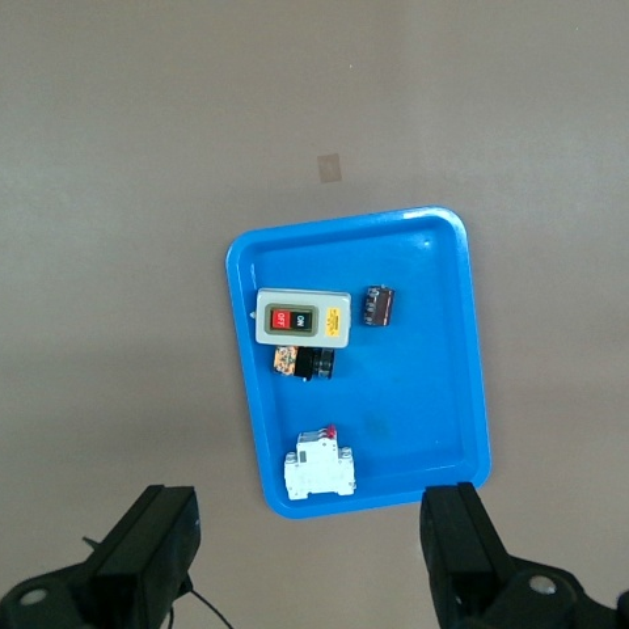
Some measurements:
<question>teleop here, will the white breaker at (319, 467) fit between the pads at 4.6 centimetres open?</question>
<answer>no</answer>
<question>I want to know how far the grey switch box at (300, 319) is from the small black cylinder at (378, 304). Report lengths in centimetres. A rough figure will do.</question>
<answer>about 9 centimetres</answer>
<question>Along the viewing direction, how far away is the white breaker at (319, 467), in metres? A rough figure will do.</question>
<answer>about 0.57 metres</answer>
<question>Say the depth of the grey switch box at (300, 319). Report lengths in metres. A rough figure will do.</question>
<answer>about 0.53 metres</answer>
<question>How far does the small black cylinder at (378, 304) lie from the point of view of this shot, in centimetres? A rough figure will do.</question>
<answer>about 55 centimetres</answer>
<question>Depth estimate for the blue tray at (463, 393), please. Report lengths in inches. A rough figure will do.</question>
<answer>about 23 inches</answer>
